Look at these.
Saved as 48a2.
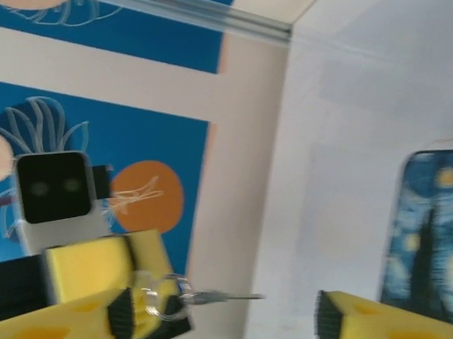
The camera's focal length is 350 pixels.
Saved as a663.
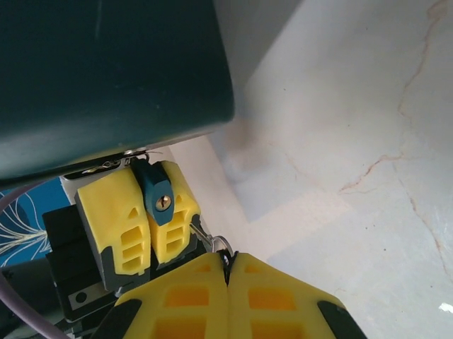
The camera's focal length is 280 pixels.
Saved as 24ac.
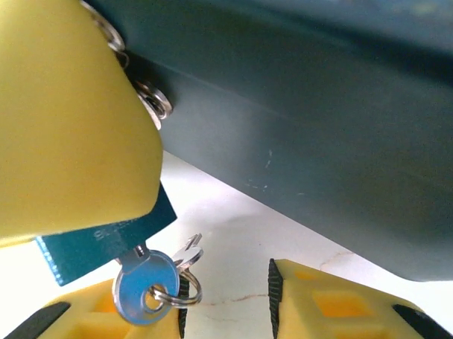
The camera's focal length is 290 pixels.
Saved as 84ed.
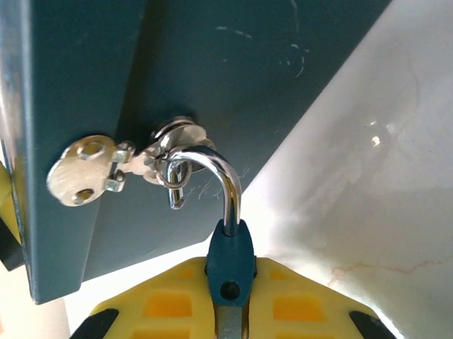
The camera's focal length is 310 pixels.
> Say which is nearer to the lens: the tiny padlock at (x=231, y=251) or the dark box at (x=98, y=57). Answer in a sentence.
The dark box is closer to the camera.
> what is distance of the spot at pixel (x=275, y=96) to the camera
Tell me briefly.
8.4 cm.
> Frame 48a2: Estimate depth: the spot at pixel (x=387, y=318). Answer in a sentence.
I'd estimate 7.3 cm.
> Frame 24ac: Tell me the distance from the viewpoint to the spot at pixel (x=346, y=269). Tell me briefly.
Maybe 11.1 cm.
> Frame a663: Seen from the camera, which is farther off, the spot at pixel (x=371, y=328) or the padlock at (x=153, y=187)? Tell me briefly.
Looks like the spot at pixel (x=371, y=328).
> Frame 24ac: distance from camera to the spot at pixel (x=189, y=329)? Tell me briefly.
About 10.5 cm.
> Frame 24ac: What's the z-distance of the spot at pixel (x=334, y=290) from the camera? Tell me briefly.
Depth: 7.1 cm.
